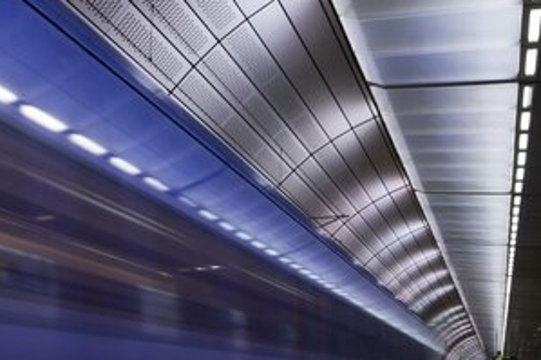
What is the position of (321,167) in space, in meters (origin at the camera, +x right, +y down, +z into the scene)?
(0.97, -0.24, 15.93)

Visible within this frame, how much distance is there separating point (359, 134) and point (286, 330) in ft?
17.5

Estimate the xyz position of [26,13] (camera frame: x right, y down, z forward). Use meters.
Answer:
(-1.72, -1.17, 5.68)

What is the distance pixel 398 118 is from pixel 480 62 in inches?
115

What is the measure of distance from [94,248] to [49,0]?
1.86 m

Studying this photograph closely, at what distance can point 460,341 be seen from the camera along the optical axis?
216 feet

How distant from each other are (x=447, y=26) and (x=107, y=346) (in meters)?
7.28

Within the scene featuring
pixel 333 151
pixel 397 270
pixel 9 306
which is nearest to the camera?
pixel 9 306

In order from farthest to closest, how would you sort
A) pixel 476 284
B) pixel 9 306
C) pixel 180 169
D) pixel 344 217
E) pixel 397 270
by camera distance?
pixel 476 284
pixel 397 270
pixel 344 217
pixel 180 169
pixel 9 306

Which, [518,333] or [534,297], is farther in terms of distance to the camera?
[518,333]

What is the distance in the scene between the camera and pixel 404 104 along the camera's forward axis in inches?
566

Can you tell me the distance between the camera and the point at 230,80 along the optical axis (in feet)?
36.8

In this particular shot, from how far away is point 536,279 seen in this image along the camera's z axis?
3613cm

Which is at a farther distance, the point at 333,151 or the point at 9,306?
the point at 333,151

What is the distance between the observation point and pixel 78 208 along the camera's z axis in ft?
18.3

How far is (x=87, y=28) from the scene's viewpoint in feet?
20.1

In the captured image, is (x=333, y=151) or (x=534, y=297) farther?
(x=534, y=297)

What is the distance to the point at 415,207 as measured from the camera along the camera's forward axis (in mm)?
22355

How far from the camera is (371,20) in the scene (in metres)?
11.1

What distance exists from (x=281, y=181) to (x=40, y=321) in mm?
11157

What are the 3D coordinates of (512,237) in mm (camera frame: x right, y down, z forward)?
(7701, 1870, 26641)

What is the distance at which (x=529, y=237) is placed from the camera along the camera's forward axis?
26617 mm

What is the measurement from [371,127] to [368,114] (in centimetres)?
75
